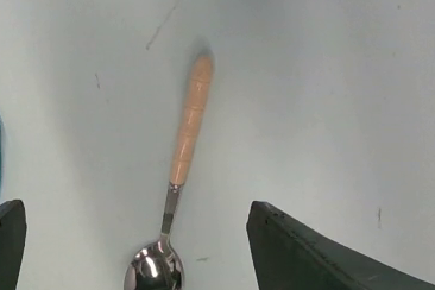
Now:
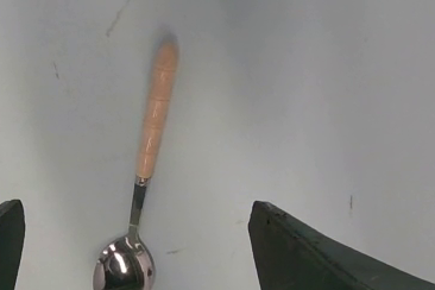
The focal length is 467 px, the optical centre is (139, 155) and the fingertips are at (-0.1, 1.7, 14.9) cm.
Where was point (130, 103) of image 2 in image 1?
[166, 112]
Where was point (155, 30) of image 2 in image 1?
[192, 44]
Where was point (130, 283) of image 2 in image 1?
[160, 287]
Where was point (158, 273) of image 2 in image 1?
[187, 280]
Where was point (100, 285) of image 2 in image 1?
[131, 288]
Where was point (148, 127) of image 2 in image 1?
[182, 135]
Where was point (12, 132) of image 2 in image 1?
[55, 138]
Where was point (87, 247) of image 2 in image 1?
[120, 251]
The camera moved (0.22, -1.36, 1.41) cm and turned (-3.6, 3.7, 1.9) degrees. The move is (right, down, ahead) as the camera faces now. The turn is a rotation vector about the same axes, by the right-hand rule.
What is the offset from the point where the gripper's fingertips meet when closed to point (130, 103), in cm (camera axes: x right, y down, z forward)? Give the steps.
Match in image 1: (166, 112)
Lens distortion: small
Without the rotation = (166, 112) rotated by (3.6, -3.7, -1.9) degrees = (134, 82)
Disparity in y = 82 - 103 = -21 px
Pixels from centre = 82 - 155 = -73 px
Depth = (focal length × move down - pixels from centre × move ahead) / disparity = (467 × (-1.36) - (-73) × 1.41) / (-21) = (-635.12 - (-102.93)) / (-21) = -532.19 / (-21) = 25.3 cm
Right of the camera = (x - centre x) × depth / focal length = (130 - 139) × 25.3 / 467 = -0.5 cm
Down from the camera = (y - centre y) × depth / focal length = (103 - 155) × 25.3 / 467 = -2.8 cm
From the fingertips = (right, down, depth) - fingertips = (-0.5, -2.8, 25.3) - (-0.1, 1.7, 14.9) = (-0.4, -4.5, 10.4) cm
Between the fingers? no
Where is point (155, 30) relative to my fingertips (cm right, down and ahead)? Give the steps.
Match in image 1: (192, 44)
Lens distortion: small
Without the rotation = (192, 44) rotated by (3.6, -3.7, -1.9) degrees = (158, 12)
Disparity in y = 12 - 30 = -18 px
Pixels from centre = 12 - 155 = -143 px
Depth = (focal length × move down - pixels from centre × move ahead) / disparity = (467 × (-1.36) - (-143) × 1.41) / (-18) = (-635.12 - (-201.63)) / (-18) = -433.49 / (-18) = 24.1 cm
Right of the camera = (x - centre x) × depth / focal length = (155 - 139) × 24.1 / 467 = 0.8 cm
Down from the camera = (y - centre y) × depth / focal length = (30 - 155) × 24.1 / 467 = -6.5 cm
From the fingertips = (right, down, depth) - fingertips = (0.8, -6.5, 24.1) - (-0.1, 1.7, 14.9) = (0.9, -8.2, 9.2) cm
Between the fingers? no
